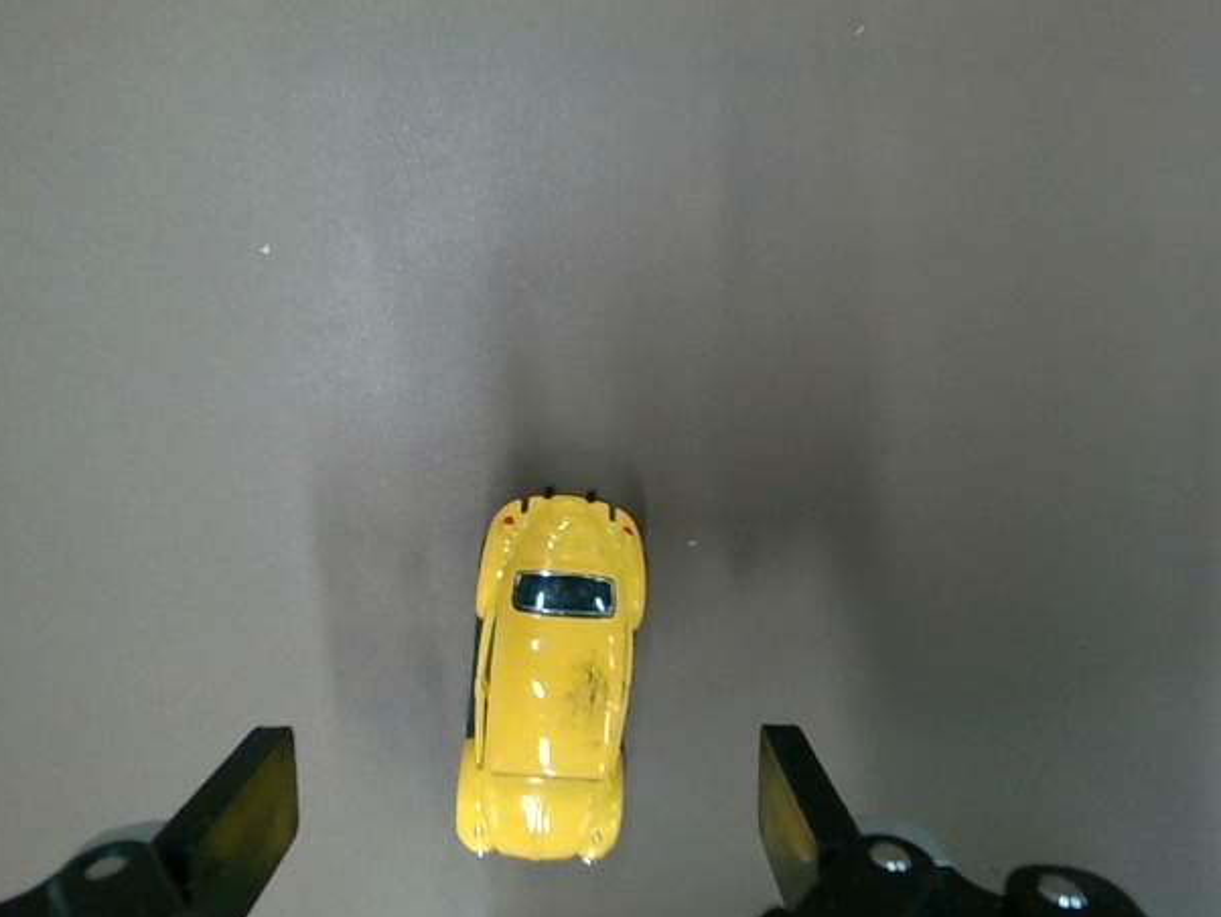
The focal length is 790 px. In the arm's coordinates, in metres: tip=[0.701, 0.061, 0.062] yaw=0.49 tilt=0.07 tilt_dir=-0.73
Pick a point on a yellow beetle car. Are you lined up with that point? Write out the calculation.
Yellow beetle car: pixel (560, 579)
Where the gripper would land: (533, 680)
Gap right in the image: about 0.008 m
Gap up in the image: about 0.023 m
Image right, in the arm's axes = (cos(yaw), sin(yaw)) = (cos(0.49), sin(0.49)) = (0.882, 0.471)
Image up, in the arm's axes = (-sin(yaw), cos(yaw)) = (-0.471, 0.882)
Move = gap right * image right + gap up * image up = 0.008 * (0.882, 0.471) + 0.023 * (-0.471, 0.882) = (-0.004, 0.024) m
Goal = tip + move = (0.701, 0.061) + (-0.004, 0.024) = (0.697, 0.085) m
Distance to move = sqrt((-0.004)^2 + 0.024^2) = 0.024 m
Lined up (within 0.02 m)? 0.024 >= 0.02, so no
